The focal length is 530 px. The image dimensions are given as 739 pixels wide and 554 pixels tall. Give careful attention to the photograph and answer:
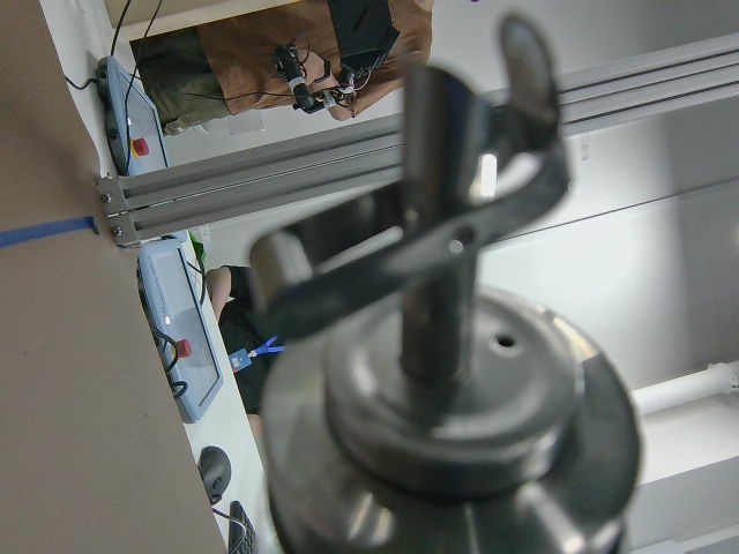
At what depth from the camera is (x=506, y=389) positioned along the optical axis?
137mm

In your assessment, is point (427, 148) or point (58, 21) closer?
point (427, 148)

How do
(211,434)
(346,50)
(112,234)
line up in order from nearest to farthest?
(112,234)
(211,434)
(346,50)

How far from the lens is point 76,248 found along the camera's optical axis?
450mm

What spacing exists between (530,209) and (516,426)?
0.053 meters

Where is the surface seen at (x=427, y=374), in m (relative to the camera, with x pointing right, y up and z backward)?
(0.015, -0.026, -0.140)

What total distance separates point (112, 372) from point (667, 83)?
0.608m

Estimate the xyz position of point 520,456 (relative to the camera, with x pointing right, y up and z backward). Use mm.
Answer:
(35, -42, -124)

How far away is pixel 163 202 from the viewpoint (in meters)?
0.514

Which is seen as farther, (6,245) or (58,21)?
(58,21)

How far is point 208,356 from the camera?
1.015m

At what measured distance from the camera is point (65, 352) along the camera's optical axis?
393 millimetres

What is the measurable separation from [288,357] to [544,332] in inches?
2.91

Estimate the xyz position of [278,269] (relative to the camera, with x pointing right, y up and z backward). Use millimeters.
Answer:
(-22, 1, -127)

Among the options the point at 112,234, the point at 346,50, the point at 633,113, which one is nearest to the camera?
the point at 112,234

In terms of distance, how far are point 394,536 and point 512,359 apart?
0.054 m

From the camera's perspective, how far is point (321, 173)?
523 millimetres

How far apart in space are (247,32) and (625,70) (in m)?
1.088

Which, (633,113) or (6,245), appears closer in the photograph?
(6,245)

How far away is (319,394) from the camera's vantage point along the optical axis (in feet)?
0.478

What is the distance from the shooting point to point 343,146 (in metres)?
0.522

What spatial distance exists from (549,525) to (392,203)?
0.087m

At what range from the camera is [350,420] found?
134 millimetres
